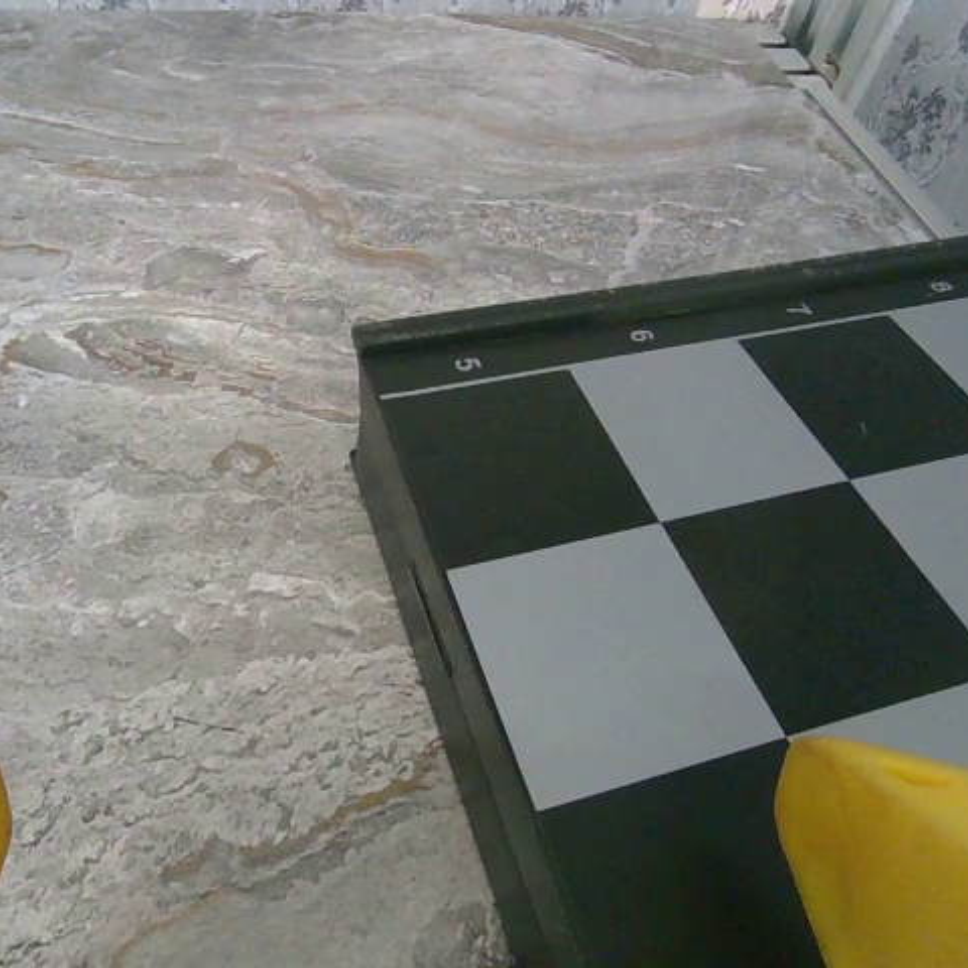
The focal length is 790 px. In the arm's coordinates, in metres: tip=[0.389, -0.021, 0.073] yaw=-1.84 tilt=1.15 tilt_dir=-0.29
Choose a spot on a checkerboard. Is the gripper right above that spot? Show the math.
Checkerboard: pixel (702, 523)
Spot straight below the gripper: (380, 898)
Gap right in the picture ~ 0.057 m
Gap up in the picture ~ 0.051 m
Picture right, in the arm's axes = (cos(yaw), sin(yaw)) = (cos(-1.84), sin(-1.84)) = (-0.266, -0.964)
Picture up, in the arm's axes = (-sin(yaw), cos(yaw)) = (0.964, -0.266)
Move = gap right * picture right + gap up * picture up = 0.057 * (-0.266, -0.964) + 0.051 * (0.964, -0.266) = (0.034, -0.069) m
Target = tip + move = (0.389, -0.021) + (0.034, -0.069) = (0.423, -0.090) m
Distance to move = sqrt(0.034**2 + (-0.069)**2) = 0.077 m
Lined up (within 0.02 m)? 0.077 >= 0.02, so no
